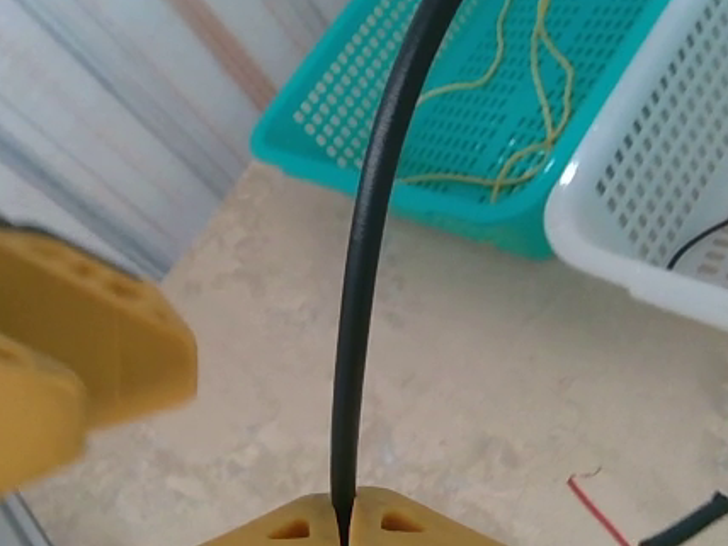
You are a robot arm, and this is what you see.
Q: depth from camera for the point at (694,470)
Tell me briefly.
A: Around 0.345 m.
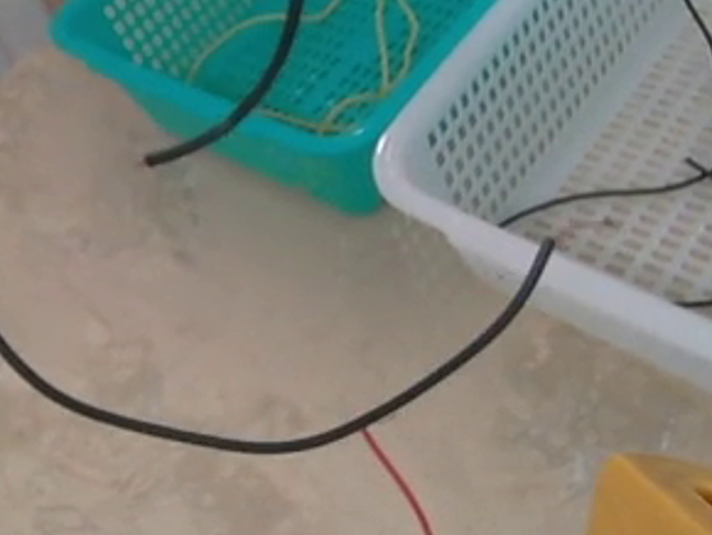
Q: depth from camera for the point at (62,131)
Tell me briefly.
A: Around 0.702 m.
